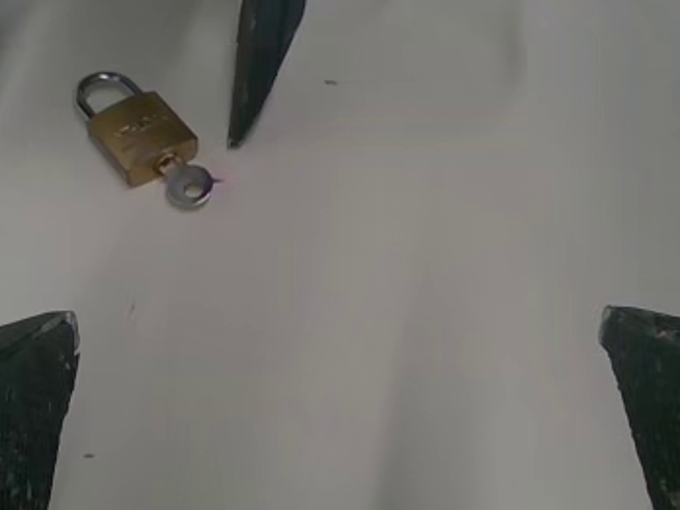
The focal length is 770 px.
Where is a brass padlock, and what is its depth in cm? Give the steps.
Position in the image: (141, 133)
Endpoints: (113, 165), (175, 114)
Size in pixels = sqrt((175 - 113)**2 + (165 - 114)**2) = 80 px
Physical size ~ 2.2 cm
Distance = focal length * physical size / size in pixels = 770 * 2.2 / 80 = 21.2 cm
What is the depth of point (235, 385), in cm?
18.0
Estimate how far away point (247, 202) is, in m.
0.208
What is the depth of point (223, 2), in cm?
24.5
